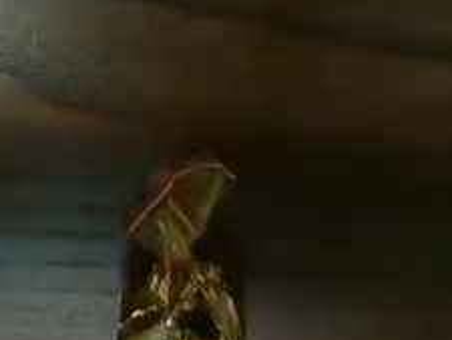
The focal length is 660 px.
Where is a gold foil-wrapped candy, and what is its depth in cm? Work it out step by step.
Position in the image: (181, 338)
Opposite edges: (123, 302), (238, 302)
Size in pixels = 238 - 123 = 115 px
Physical size ≈ 1.9 cm
Distance = focal length × physical size / size in pixels = 660 × 1.9 / 115 = 10.9 cm
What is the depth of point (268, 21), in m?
0.110
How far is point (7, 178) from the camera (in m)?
0.115
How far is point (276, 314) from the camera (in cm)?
12.4
